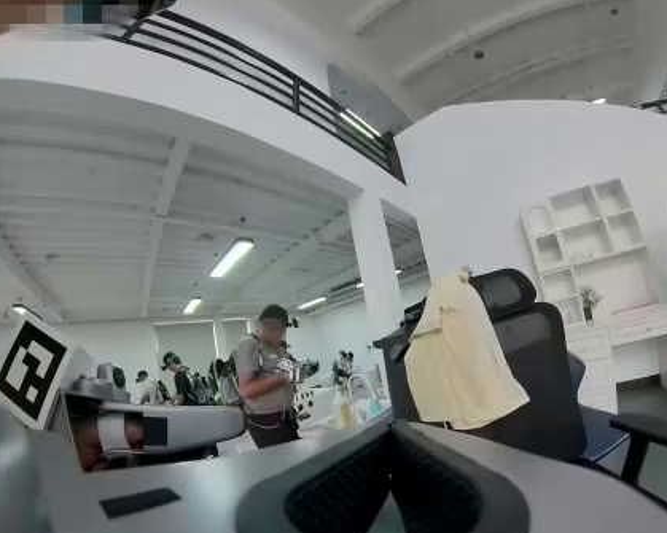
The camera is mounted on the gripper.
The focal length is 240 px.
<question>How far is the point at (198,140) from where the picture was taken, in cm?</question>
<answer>It's roughly 140.7 centimetres from the lens.</answer>
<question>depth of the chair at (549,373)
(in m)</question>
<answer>0.505 metres or so.</answer>
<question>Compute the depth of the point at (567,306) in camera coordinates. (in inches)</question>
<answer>Estimated at 54.8 inches.</answer>
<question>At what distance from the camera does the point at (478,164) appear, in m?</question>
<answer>It's roughly 2.271 metres from the lens.</answer>
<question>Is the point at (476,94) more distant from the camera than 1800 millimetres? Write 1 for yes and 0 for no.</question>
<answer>1</answer>
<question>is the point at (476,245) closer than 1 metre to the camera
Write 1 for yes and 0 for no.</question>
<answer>0</answer>
